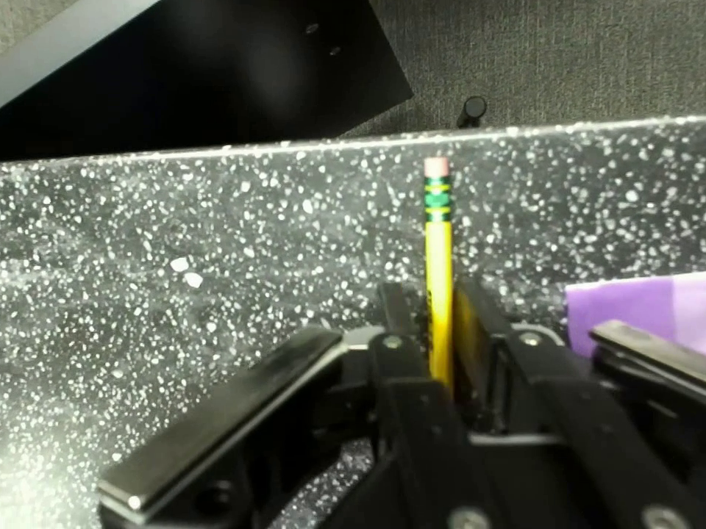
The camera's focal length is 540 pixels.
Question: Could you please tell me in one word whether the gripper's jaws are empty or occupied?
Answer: Occupied

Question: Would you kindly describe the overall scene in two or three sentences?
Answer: A black gripper is reaching over a dark countertop covered in white speckles, with a yellow pencil between its fingers. A flat purple item is partly visible on the right. Beyond the counter's edge there is a grey carpeted floor and a large black panel-like object.

Question: is pixel (416, 220) nearer to camera compared to pixel (23, 456)
Return JSON.
Answer: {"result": true}

Question: camera to the yellow pencil seen at (439, 257) distance pls
Report lengths in inches. Return JSON.
Answer: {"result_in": 6.6}

Question: Which is nearer to the camera, would you say: pixel (248, 433) or the point seen at (129, 280)? Return JSON.
Answer: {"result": "pixel (248, 433)"}

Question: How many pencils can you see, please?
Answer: There is one pencil in view.

